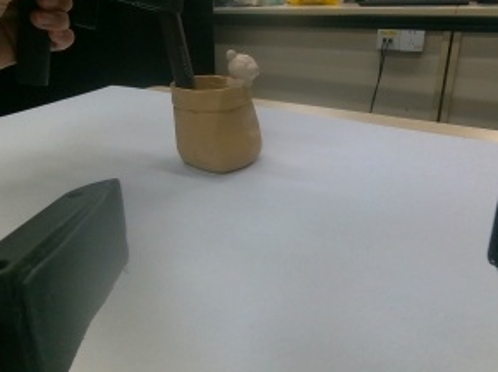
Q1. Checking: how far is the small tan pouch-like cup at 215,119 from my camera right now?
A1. The small tan pouch-like cup at 215,119 appears at a camera distance of 32.7 centimetres.

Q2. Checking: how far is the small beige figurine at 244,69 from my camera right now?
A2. The small beige figurine at 244,69 appears at a camera distance of 33.1 centimetres.

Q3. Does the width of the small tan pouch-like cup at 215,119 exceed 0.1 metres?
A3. No

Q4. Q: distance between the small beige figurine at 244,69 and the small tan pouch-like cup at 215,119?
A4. The distance separating the small beige figurine at 244,69 and the small tan pouch-like cup at 215,119 is roughly 5.2 centimetres.

